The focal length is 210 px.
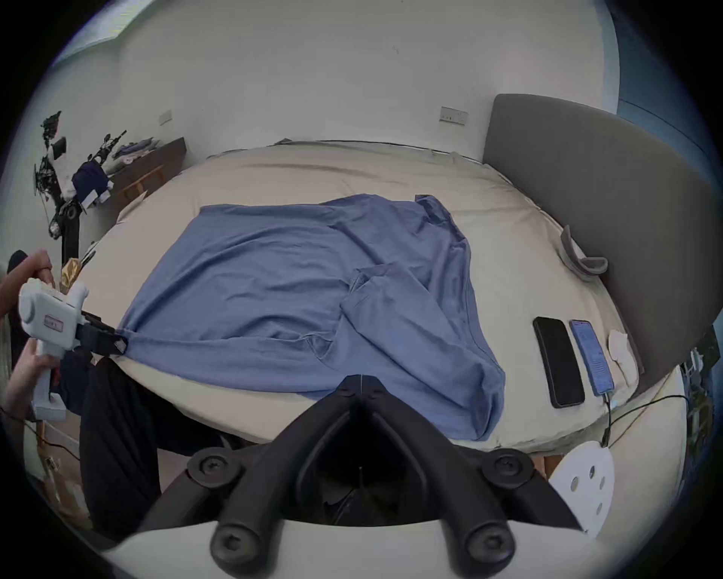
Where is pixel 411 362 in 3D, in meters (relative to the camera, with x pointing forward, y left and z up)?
(0.237, -0.058, -0.084)

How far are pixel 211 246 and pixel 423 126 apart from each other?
1.332 meters

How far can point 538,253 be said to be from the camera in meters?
0.419

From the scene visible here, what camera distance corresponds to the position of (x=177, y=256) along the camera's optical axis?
0.350m

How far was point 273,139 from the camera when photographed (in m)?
1.145

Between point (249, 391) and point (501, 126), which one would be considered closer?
point (249, 391)

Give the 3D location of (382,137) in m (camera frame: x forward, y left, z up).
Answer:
(1.126, -0.134, 0.963)

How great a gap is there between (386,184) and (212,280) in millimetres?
535

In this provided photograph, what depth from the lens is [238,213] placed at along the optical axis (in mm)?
463

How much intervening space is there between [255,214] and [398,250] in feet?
1.147

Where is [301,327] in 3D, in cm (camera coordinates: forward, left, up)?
(26.6, 7.7, -4.8)

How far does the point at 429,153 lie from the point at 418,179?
0.524 meters

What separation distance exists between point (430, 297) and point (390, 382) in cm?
13.6

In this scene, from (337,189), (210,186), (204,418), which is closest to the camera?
(204,418)

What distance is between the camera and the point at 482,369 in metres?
0.213

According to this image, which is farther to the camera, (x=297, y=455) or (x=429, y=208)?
(x=429, y=208)

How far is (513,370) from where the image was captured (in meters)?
0.231

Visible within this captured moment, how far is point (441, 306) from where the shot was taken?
0.972 ft

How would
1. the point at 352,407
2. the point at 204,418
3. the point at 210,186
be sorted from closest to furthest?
1. the point at 352,407
2. the point at 204,418
3. the point at 210,186

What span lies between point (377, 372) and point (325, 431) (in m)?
0.173

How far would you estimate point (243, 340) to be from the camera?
0.243m

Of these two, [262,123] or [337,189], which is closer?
[337,189]

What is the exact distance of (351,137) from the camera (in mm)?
1142
